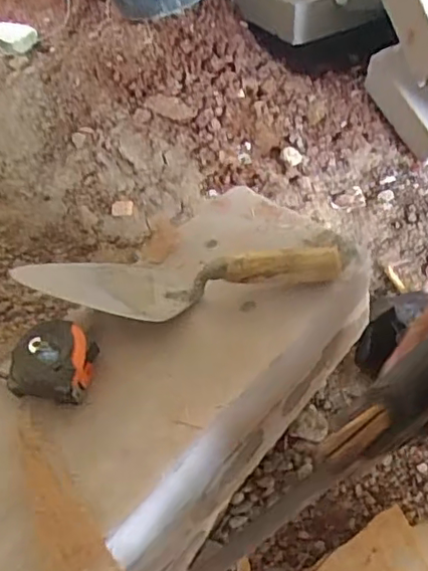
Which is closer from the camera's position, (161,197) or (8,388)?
(8,388)

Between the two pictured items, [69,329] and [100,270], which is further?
[100,270]

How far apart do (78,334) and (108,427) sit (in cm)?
8.6

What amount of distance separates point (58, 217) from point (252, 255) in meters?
0.540

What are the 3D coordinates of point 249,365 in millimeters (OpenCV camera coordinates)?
(33, 72, 537)

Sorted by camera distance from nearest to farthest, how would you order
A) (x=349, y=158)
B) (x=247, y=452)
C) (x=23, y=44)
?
(x=247, y=452) < (x=349, y=158) < (x=23, y=44)

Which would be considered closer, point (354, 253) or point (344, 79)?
point (354, 253)

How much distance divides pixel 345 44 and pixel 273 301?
0.722 m

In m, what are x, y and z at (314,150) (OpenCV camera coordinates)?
(0.170, -0.227, 0.979)

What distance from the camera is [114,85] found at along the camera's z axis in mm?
1077

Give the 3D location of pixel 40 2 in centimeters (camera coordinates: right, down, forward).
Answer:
(-37.2, -61.2, 130.6)

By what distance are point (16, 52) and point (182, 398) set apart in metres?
0.966

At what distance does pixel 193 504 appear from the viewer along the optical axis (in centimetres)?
54.4

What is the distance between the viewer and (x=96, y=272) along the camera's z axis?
0.591m

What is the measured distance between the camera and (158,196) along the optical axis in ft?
3.252

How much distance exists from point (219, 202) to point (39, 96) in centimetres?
58.5

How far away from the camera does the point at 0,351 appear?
0.857 metres

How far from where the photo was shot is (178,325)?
1.847ft

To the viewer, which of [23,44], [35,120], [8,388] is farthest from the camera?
[23,44]

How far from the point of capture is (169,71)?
1.054 m

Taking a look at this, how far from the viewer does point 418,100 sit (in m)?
0.900

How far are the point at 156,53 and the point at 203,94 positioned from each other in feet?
0.402

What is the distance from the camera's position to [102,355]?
1.819 feet
